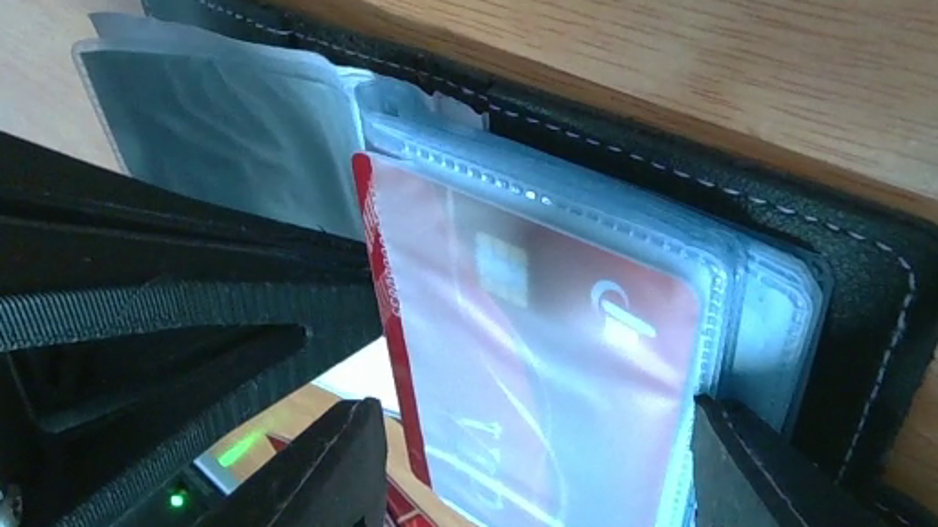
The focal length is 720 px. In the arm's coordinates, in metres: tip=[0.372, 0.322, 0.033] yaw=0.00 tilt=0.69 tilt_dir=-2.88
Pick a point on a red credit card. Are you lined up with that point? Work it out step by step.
Red credit card: pixel (542, 347)
Where the gripper would land if it went straight down: (581, 392)
Gap right in the image ≈ -0.007 m
Gap up in the image ≈ 0.004 m
Image right, in the arm's axes = (cos(yaw), sin(yaw)) = (cos(0.00), sin(0.00)) = (1.000, 0.000)
Image up, in the arm's axes = (-sin(yaw), cos(yaw)) = (0.000, 1.000)
Move = gap right × image right + gap up × image up = -0.007 × (1.000, 0.000) + 0.004 × (0.000, 1.000) = (-0.007, 0.004) m
Target = tip + move = (0.372, 0.322) + (-0.007, 0.004) = (0.365, 0.326) m
Length of the move = √((-0.007)² + 0.004²) = 0.008 m
Lined up (within 0.02 m)? 0.008 < 0.02, so yes
